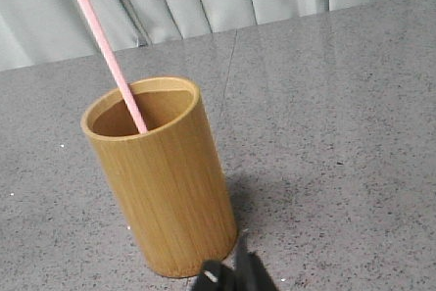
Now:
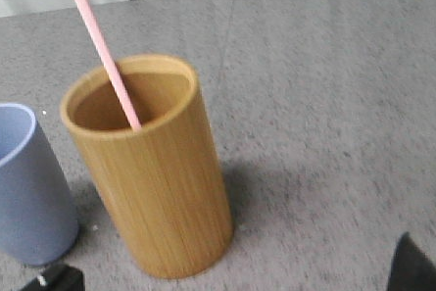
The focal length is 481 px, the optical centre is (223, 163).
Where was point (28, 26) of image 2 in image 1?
[47, 74]
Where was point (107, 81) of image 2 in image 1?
[121, 100]
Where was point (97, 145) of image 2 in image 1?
[113, 146]
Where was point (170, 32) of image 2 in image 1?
[177, 71]
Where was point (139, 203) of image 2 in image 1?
[151, 200]
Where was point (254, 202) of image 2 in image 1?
[256, 208]
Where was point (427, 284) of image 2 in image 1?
on the gripper
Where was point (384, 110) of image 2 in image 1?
[373, 124]
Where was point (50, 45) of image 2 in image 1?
[67, 89]
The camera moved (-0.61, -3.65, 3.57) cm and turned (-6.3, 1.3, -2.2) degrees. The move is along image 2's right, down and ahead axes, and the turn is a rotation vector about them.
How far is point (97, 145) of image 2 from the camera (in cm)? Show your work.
In image 1: (113, 146)
Lens distortion: small
Without the rotation = (113, 146) rotated by (6.3, -1.3, 2.2) degrees = (102, 88)
Parallax in y = 88 - 145 = -57 px
Pixels from centre = 88 - 163 = -75 px
Depth = (focal length × move down - pixels from centre × move ahead) / parallax = (481 × (-3.65) - (-75) × 3.57) / (-57) = (-1755.65 - (-267.75)) / (-57) = -1487.9 / (-57) = 26.1 cm
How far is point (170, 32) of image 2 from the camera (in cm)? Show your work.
In image 1: (177, 71)
Lens distortion: small
Without the rotation = (177, 71) rotated by (6.3, -1.3, 2.2) degrees = (169, 12)
Parallax in y = 12 - 32 = -20 px
Pixels from centre = 12 - 163 = -151 px
Depth = (focal length × move down - pixels from centre × move ahead) / parallax = (481 × (-3.65) - (-151) × 3.57) / (-20) = (-1755.65 - (-539.07)) / (-20) = -1216.58 / (-20) = 60.8 cm
